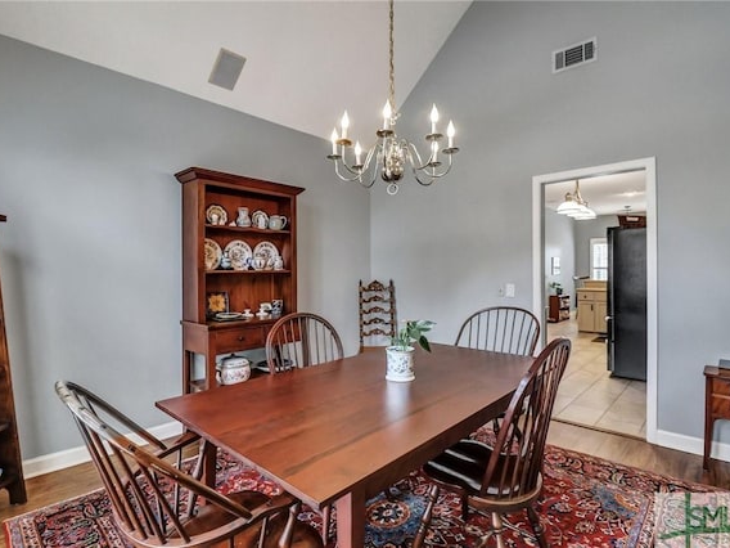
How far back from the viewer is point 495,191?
3661 millimetres

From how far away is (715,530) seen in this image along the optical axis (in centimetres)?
192

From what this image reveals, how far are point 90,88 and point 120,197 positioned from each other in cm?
71

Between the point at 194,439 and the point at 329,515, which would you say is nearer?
the point at 194,439

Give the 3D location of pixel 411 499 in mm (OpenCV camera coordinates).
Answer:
(254, 1213, 2178)

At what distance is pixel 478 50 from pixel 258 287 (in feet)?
9.70

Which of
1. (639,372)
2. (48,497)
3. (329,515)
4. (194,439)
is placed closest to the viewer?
(194,439)

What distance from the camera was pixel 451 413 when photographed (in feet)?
4.85

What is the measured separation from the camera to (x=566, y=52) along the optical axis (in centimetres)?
323

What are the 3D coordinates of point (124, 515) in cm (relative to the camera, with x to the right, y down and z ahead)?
(-67, 67, 115)

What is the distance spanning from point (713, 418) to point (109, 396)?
12.8 ft

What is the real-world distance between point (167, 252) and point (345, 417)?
225 cm

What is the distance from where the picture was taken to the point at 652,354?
2.87 meters

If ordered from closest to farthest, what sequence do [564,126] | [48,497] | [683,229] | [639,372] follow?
1. [48,497]
2. [683,229]
3. [564,126]
4. [639,372]

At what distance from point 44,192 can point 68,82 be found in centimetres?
72

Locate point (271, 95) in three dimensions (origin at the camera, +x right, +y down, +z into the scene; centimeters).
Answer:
(-79, -151, 347)

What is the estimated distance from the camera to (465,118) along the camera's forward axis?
3.81 meters

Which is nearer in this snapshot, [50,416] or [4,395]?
[4,395]

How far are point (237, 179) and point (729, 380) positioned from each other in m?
3.48

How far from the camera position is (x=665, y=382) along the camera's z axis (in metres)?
2.84

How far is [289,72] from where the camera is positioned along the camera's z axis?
337 cm

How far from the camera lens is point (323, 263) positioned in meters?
4.16

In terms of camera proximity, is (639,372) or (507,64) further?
(639,372)
